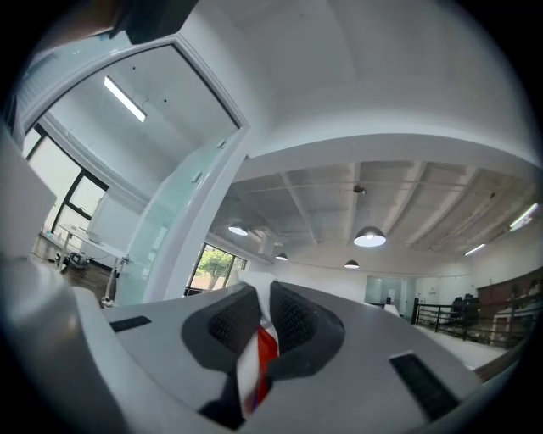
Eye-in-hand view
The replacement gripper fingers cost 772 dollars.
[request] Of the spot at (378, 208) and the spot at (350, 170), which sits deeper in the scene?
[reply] The spot at (378, 208).
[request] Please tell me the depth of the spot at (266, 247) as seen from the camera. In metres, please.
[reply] 3.92 m.
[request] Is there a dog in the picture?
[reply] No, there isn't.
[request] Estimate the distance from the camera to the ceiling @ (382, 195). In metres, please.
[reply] 2.69 m.
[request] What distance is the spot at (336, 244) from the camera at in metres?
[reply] 5.41 m.
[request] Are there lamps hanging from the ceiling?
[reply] Yes, several lamps hang from the ceiling.
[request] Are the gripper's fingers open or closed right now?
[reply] The gripper's fingers look nearly closed, with their tips close together.
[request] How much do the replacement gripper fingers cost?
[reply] 772 dollars
